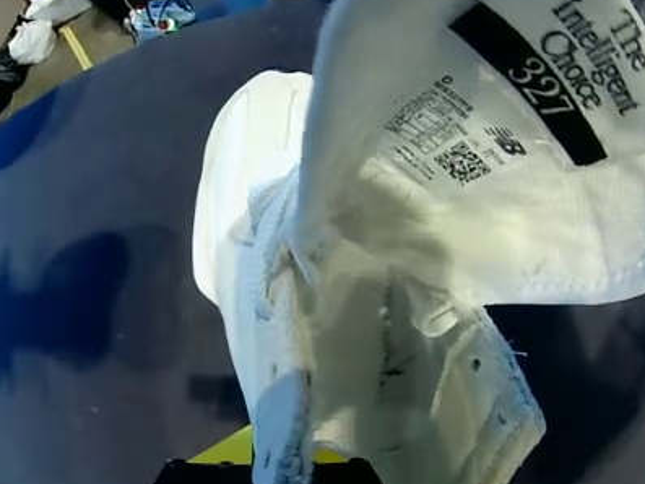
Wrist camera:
Tell me the distance from the camera to the spot at 104,91. I need it in cm.
23.6cm
For my depth test, please say which of the spot at 72,356 and the spot at 189,17 is the farther object.
The spot at 189,17
Could you estimate how far the spot at 241,47 is from the camera? I need it in cm.
23.4cm
Which is closer: the spot at 54,70, the spot at 294,39?
The spot at 294,39
From where this photo was taken, how far away is the spot at 86,280? I need it in cm.
20.3cm
Roughly how far is the spot at 294,39 from the spot at 86,280 in the actual scene? I need it in cm.
23.7cm
dist the spot at 104,91 to the spot at 72,356? I need it in cm.
22.4cm
distance the spot at 241,47 and the spot at 189,17
I need it in cm.
73.8cm
